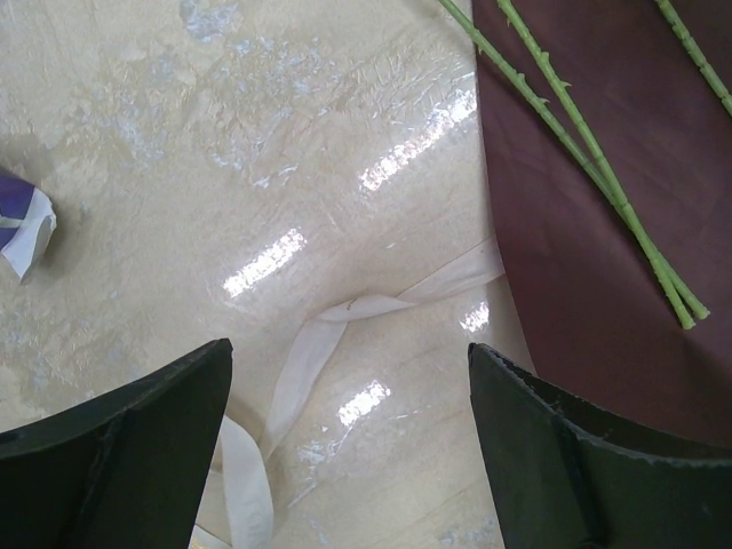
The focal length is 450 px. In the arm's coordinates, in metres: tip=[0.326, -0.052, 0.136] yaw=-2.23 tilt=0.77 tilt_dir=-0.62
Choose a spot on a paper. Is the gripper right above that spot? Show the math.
Paper: at (26, 211)
Going straight down, the gripper lands at: (366, 304)
Error right in the picture ≈ -0.197 m
Error up in the picture ≈ 0.056 m
Picture right, in the arm's axes = (cos(yaw), sin(yaw)) = (cos(-2.23), sin(-2.23)) = (-0.612, -0.790)
Picture up, in the arm's axes = (-sin(yaw), cos(yaw)) = (0.790, -0.612)
Move = error right * picture right + error up * picture up = -0.197 * (-0.612, -0.790) + 0.056 * (0.790, -0.612) = (0.165, 0.121) m
Target = tip + move = (0.326, -0.052) + (0.165, 0.121) = (0.491, 0.069) m
Length of the move = sqrt(0.165^2 + 0.121^2) = 0.205 m
Lined up (within 0.02 m)? 0.205 >= 0.02, so no
